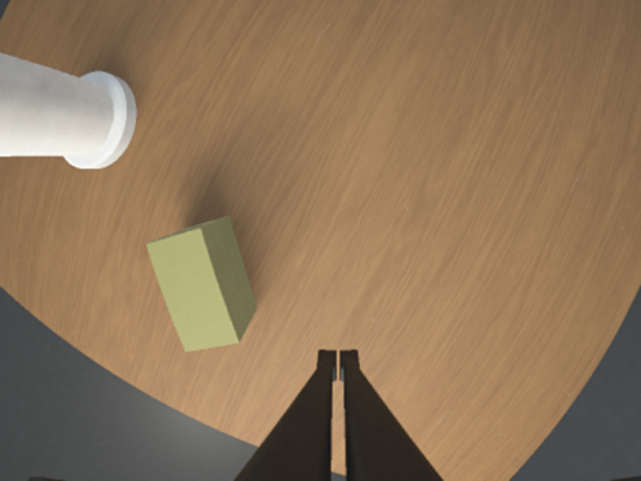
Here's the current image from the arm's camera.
The distance separating the block near (204,284) and point (615,23) is roughly 48.9 cm.
Comparing how far the block near (204,284) and point (129,216) are from the camera, the nearer is the block near (204,284).
In this image, the depth of point (615,23) is roughly 22.9 cm.
As the crow flies, point (129,216) to point (249,124) is 13.9 cm.
The photo places point (314,237) at a depth of 28.4 cm.
